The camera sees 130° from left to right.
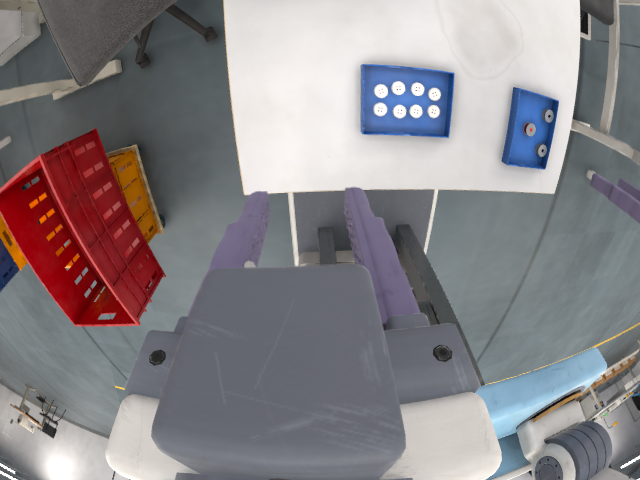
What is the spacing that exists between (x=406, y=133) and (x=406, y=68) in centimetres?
8.6

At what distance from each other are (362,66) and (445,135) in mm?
146

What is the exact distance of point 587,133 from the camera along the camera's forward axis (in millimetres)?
820

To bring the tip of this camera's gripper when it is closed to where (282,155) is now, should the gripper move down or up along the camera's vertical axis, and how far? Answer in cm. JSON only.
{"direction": "up", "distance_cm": 9.0}

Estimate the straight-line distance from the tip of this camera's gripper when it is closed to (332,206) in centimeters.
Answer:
85.0

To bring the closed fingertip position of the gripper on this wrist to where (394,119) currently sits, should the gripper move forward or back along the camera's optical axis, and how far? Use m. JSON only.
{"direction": "forward", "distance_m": 0.170}

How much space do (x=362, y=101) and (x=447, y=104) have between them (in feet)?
0.39

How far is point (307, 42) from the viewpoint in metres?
0.28

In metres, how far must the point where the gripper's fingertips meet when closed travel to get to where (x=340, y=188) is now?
0.24

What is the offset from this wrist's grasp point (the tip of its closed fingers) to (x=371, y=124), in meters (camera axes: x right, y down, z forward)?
(0.074, -0.127, 0.174)

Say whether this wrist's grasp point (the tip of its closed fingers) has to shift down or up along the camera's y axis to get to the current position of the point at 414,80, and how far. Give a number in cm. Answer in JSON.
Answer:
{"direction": "up", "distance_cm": 18.0}

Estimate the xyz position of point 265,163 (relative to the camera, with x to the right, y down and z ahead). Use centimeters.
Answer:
(-7.4, -10.4, 37.1)

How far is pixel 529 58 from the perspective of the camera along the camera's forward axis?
27.3cm

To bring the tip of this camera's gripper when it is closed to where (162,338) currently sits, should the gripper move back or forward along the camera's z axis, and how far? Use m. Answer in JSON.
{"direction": "back", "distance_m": 0.105}

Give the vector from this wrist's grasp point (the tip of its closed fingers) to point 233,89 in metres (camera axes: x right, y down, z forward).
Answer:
(-0.102, -0.168, 0.146)

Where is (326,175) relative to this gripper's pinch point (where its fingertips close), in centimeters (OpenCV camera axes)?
(1.7, -6.6, 21.6)

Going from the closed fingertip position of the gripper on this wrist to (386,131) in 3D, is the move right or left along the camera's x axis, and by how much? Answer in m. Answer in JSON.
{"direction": "right", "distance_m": 0.095}

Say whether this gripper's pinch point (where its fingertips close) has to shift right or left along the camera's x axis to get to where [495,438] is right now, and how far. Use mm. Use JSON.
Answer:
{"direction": "right", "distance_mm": 42}

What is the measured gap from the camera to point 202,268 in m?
1.44

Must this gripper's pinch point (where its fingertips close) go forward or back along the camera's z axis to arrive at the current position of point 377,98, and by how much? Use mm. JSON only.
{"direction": "forward", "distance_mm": 155}
